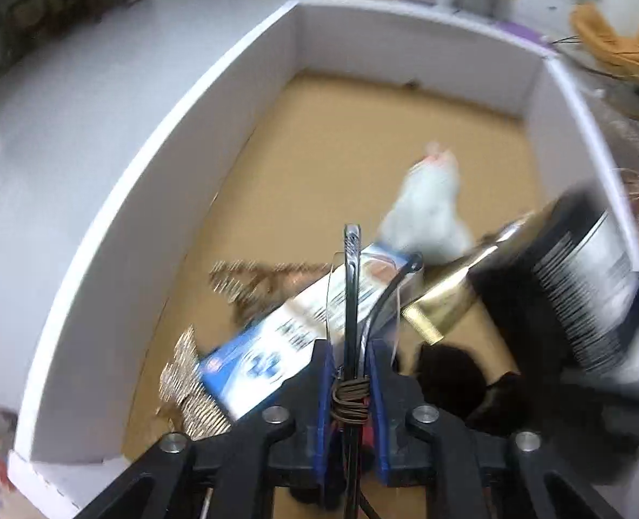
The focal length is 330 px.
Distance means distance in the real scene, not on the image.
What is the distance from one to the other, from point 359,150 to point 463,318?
192 mm

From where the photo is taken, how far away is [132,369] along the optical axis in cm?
21.8

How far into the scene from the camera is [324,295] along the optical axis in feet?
0.594

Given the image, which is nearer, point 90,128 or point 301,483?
point 301,483

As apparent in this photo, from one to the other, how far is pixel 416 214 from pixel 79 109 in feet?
7.105

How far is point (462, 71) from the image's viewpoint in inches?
12.77

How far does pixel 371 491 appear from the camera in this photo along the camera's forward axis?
17.8cm

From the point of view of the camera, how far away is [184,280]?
0.862 feet

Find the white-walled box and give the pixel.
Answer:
[99, 237]

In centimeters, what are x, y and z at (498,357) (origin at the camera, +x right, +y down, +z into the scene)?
(13.4, 7.5, 21.9)

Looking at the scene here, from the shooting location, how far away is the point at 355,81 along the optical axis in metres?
0.380

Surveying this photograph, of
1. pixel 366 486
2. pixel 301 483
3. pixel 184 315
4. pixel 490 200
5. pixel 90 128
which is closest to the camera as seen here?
pixel 301 483

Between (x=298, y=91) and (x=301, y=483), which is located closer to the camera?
(x=301, y=483)

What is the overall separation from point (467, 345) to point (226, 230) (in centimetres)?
21.9

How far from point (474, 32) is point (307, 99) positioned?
0.699 feet

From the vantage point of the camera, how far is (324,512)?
0.556ft

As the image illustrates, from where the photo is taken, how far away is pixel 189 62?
159.6 cm

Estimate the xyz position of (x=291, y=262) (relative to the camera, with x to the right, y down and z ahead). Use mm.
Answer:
(-22, 3, 266)
